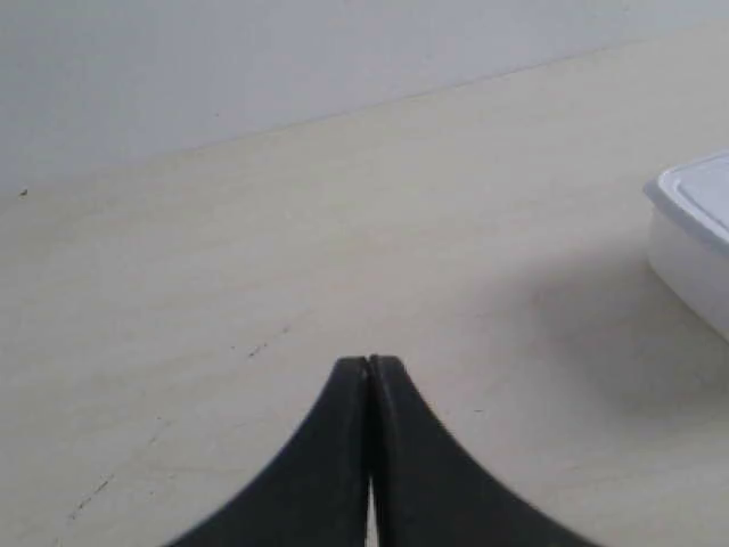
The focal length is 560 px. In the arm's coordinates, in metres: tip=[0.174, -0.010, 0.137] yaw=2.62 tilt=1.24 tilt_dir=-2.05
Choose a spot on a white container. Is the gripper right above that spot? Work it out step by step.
White container: pixel (697, 233)
Going straight down, the gripper lands: below the image
Error right in the image ~ 0.168 m
Error up in the image ~ 0.173 m
Image right, in the arm's axes = (cos(yaw), sin(yaw)) = (cos(2.62), sin(2.62)) = (-0.867, 0.498)
Image up, in the arm's axes = (-sin(yaw), cos(yaw)) = (-0.498, -0.867)
Move = error right * image right + error up * image up = 0.168 * (-0.867, 0.498) + 0.173 * (-0.498, -0.867) = (-0.232, -0.066) m
Goal = tip + move = (0.174, -0.010) + (-0.232, -0.066) = (-0.058, -0.076) m
Distance to move = sqrt((-0.232)**2 + (-0.066)**2) = 0.241 m
Lined up (within 0.02 m)? 0.241 >= 0.02, so no
